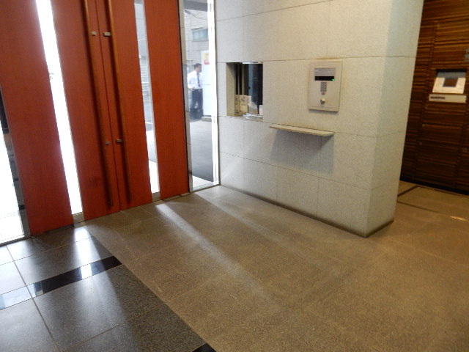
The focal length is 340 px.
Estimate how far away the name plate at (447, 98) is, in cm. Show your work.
Endpoints: (428, 98), (466, 99)
Actual span ~ 41.7 cm
Span in pixels = sqrt((466 - 428)**2 + (99 - 98)**2) = 38 px
Distance from the camera = focal length * actual span / span in pixels = 340 * 41.7 / 38 = 373.1 cm
